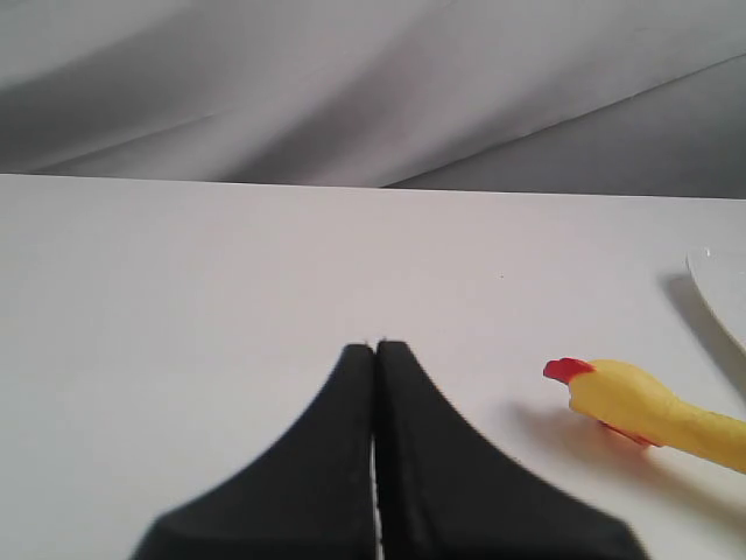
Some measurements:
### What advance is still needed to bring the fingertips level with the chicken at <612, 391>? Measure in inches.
6.5

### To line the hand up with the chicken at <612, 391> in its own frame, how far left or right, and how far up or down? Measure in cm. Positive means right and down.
+12.9, +10.7

